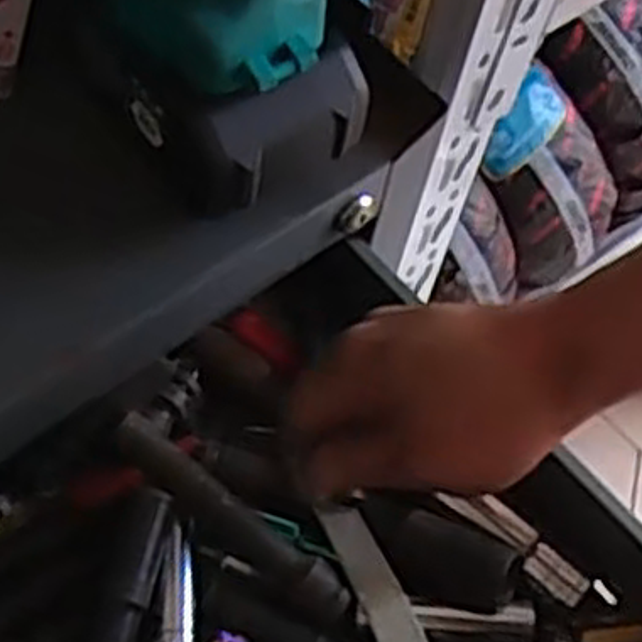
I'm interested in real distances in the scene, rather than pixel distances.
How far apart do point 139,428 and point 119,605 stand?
7.7 centimetres

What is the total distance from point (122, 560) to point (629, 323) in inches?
9.27

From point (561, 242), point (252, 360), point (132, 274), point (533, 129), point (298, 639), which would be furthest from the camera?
point (561, 242)

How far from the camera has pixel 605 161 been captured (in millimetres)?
893

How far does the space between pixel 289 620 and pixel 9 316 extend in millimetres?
183

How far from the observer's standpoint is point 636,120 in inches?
35.11

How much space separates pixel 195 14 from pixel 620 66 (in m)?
0.539

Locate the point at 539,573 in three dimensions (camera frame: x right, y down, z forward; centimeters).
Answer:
(9.7, 11.2, 52.0)

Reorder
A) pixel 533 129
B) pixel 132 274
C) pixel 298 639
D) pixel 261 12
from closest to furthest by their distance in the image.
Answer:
pixel 261 12
pixel 132 274
pixel 298 639
pixel 533 129

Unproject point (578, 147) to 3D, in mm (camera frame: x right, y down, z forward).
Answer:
(190, -128, 845)

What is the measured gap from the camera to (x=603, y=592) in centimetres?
53.4

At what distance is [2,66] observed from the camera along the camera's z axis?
0.484 meters

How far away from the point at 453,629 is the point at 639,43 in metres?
0.524

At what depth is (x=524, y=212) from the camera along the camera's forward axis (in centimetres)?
84.2

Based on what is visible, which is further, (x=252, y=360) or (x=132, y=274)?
(x=252, y=360)

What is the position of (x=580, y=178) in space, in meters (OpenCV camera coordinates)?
(0.193, -0.107, 0.853)

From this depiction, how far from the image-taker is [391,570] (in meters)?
0.507

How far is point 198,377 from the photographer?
0.553 metres

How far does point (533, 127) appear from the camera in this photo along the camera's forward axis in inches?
31.90

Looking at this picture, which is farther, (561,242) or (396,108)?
(561,242)

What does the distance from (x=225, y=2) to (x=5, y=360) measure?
0.161m

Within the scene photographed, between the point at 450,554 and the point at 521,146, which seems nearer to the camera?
the point at 450,554

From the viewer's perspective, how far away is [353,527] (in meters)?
0.515
